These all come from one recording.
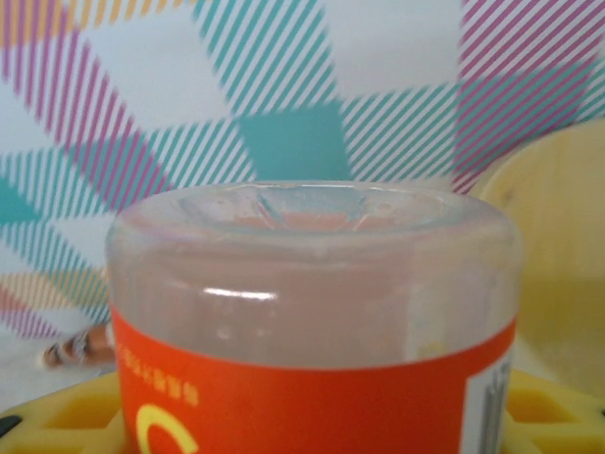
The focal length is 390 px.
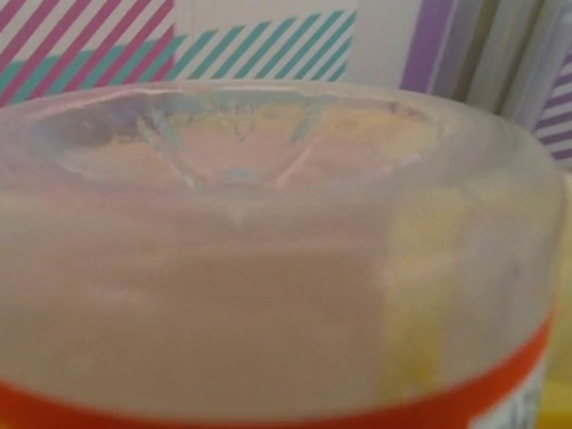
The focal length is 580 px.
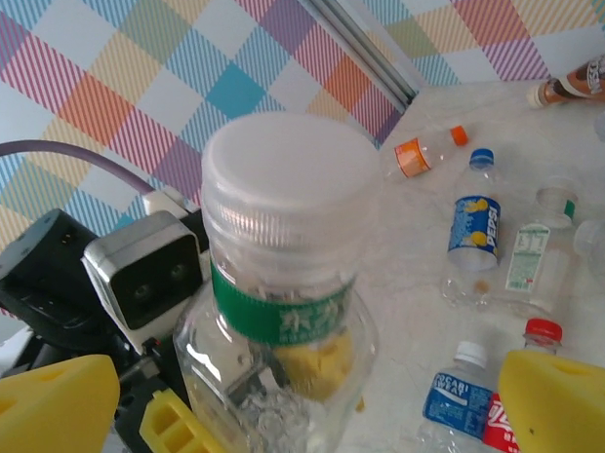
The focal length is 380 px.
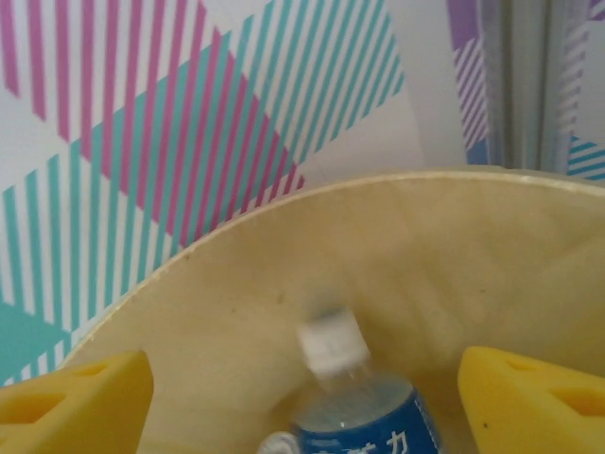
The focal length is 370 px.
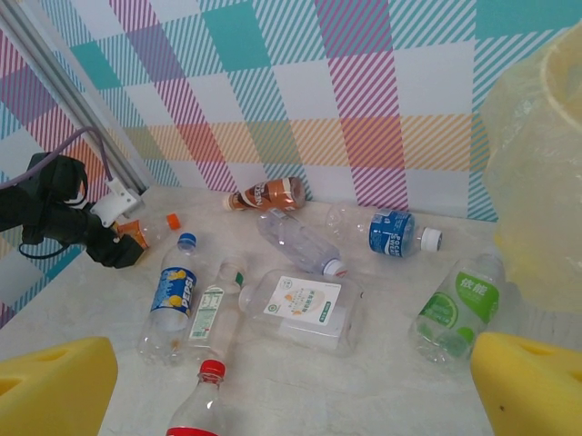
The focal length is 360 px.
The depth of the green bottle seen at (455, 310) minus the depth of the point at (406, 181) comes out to -17.5 centimetres.
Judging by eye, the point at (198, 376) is 42.7 centimetres from the camera.
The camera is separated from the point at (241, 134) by 63.9 centimetres.
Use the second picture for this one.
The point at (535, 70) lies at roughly 29.5 centimetres from the camera.
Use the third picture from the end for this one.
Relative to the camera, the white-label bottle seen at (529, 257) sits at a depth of 38.9 centimetres.
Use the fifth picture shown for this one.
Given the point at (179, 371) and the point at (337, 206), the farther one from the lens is the point at (337, 206).
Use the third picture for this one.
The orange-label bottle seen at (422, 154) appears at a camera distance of 63.2 centimetres.
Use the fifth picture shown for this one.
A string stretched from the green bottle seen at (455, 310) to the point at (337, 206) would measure 26.0 centimetres.
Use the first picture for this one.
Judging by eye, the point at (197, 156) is 34.7 centimetres from the camera.
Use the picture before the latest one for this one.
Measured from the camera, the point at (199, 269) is 16.0 centimetres away.
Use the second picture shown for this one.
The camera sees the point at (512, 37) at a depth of 27.9 centimetres.
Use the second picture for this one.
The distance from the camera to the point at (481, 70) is 29.4 centimetres.
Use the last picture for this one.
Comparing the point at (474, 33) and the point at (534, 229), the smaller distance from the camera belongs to the point at (534, 229).
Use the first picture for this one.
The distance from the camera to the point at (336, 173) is 34.8 centimetres.
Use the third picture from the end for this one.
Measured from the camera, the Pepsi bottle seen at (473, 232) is 45.7 centimetres away.
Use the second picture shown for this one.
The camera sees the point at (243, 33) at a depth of 23.2 centimetres.
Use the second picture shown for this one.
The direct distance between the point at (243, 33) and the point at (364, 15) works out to 6.2 centimetres.
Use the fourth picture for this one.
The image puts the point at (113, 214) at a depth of 19.8 centimetres.
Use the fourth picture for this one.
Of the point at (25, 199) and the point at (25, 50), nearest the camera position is the point at (25, 50).
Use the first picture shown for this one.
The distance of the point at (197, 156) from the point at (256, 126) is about 6.7 centimetres.
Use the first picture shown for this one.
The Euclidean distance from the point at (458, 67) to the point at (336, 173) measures 12.8 centimetres.
